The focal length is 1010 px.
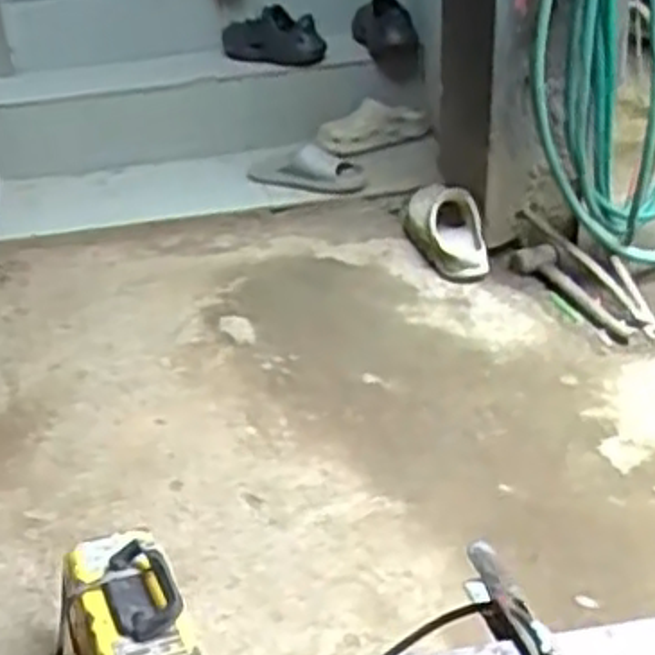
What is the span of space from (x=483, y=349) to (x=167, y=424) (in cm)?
58.8

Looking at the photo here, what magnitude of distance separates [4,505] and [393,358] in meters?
0.73

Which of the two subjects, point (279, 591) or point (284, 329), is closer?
point (279, 591)

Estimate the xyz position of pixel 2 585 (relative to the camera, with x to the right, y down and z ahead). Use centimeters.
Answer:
(-43.3, 34.5, 131.3)

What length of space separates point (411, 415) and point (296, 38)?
116.0 centimetres

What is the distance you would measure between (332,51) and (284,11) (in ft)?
0.97

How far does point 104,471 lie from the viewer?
59.54 inches

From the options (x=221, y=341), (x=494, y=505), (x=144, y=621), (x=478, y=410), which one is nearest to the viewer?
(x=144, y=621)

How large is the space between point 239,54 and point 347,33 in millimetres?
462

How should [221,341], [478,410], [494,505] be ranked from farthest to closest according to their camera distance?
[221,341] → [478,410] → [494,505]

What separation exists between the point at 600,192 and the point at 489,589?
52.81 inches

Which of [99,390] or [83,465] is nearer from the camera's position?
[83,465]

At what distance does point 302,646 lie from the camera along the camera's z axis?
122.8cm

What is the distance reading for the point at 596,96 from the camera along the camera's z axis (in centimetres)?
199.5

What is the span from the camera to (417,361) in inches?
71.31

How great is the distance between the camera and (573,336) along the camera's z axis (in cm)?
189.0

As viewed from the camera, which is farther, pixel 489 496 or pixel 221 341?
pixel 221 341

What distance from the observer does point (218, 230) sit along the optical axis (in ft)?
6.98

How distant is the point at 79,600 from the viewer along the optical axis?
106.0 cm

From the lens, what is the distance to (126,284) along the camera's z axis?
196.5cm

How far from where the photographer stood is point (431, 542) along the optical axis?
4.648 feet

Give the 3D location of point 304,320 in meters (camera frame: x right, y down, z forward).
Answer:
(-0.044, -0.013, 1.910)

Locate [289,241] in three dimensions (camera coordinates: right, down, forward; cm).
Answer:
(-8.0, -18.2, 215.1)
